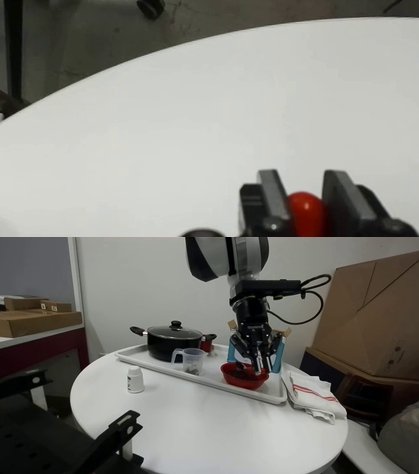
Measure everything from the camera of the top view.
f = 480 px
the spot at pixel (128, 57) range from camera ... 128.0 cm
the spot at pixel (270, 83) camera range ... 33.6 cm
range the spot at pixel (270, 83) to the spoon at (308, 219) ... 18.8 cm
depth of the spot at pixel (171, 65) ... 35.1 cm
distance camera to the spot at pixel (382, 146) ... 30.9 cm
